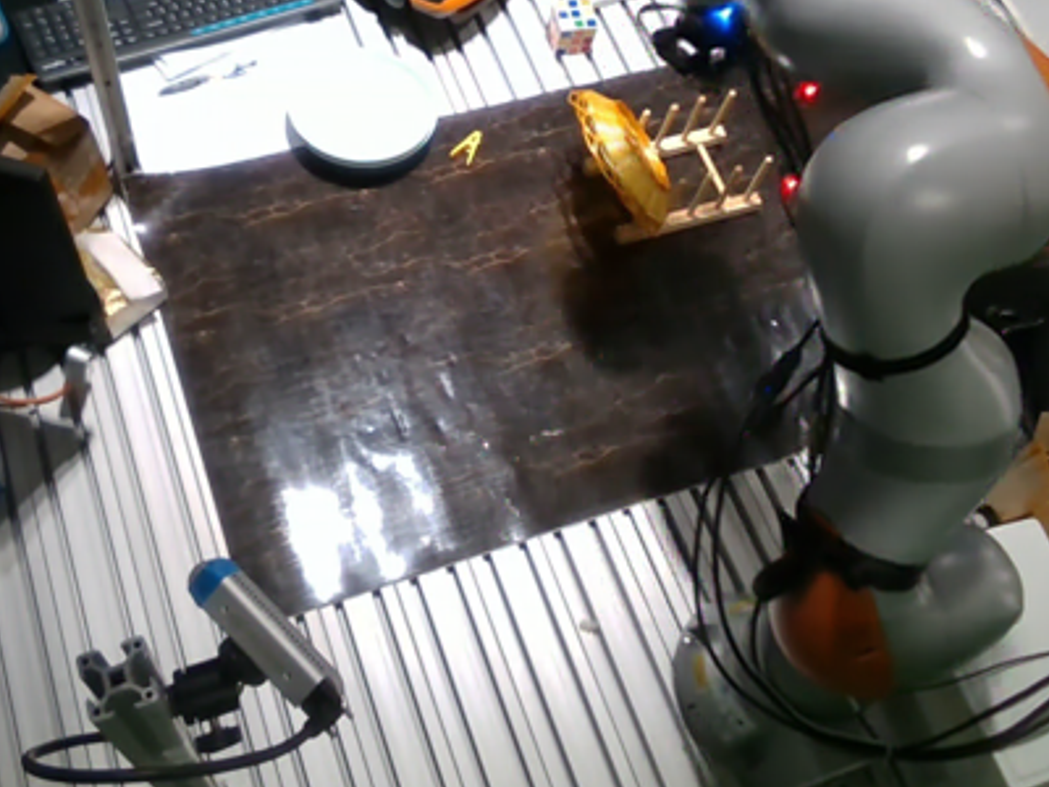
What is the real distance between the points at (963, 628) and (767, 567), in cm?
15.9
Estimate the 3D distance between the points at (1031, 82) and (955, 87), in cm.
4.8
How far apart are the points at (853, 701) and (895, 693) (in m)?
0.03
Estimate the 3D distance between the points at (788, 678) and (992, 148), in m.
0.46
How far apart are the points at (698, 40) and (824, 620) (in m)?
0.61
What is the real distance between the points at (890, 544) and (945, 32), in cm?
37.9
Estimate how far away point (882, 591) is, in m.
0.92
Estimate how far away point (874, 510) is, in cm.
90.8
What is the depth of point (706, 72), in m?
1.28
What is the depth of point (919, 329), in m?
0.81
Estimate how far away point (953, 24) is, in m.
0.83
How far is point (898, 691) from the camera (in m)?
0.96
